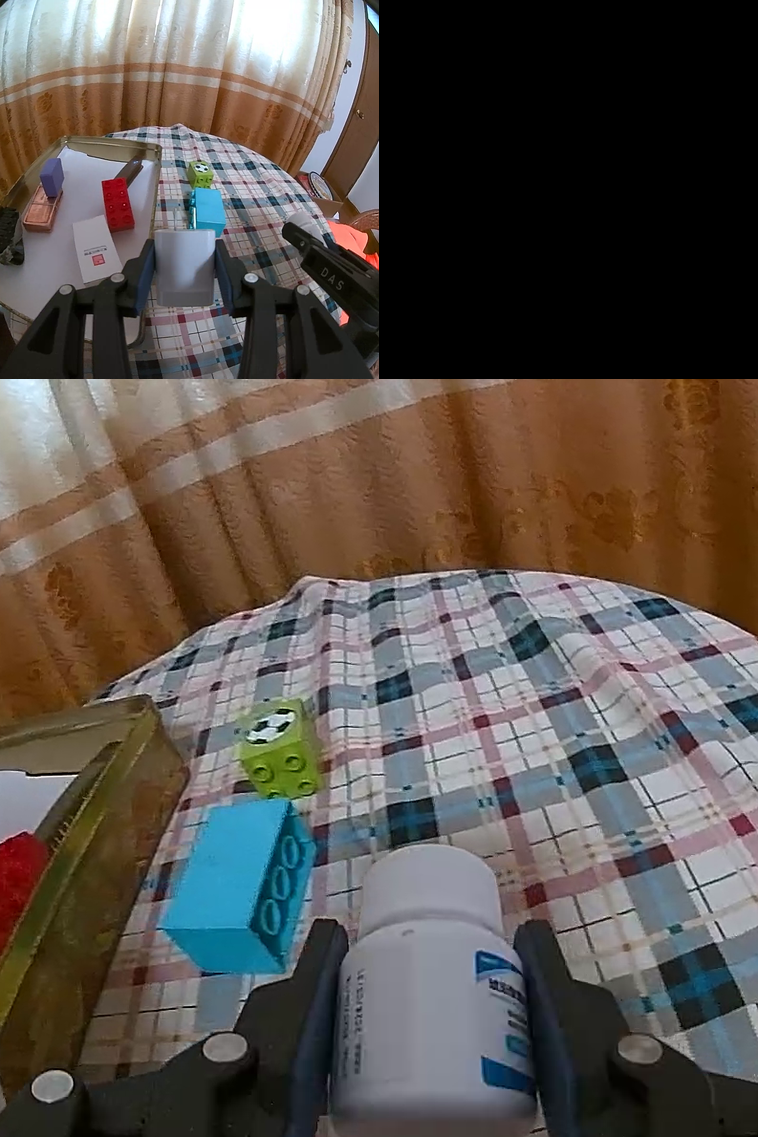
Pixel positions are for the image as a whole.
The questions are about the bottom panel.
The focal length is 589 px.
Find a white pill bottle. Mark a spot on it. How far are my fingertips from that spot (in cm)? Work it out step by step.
Where the fingertips would meet: pixel (430, 946), depth: about 12.9 cm
White pill bottle: pixel (435, 1030), depth: about 8.5 cm
Ahead = object depth - fingertip depth = 8.5 - 12.9 = -4.4 cm
Right of the fingertips: about 0.0 cm
Down from the fingertips: about 0.1 cm
Straight-line distance = sqrt(ahead^2 + right^2 + down^2) = sqrt((-4.4)^2 + 0.0^2 + 0.1^2) = 4.4 cm
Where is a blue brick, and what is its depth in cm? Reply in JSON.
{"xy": [243, 896], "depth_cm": 19.7}
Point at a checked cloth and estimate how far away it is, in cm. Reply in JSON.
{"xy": [660, 815], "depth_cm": 21.0}
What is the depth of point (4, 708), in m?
0.65
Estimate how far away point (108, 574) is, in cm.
58.9
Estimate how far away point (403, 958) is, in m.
0.10
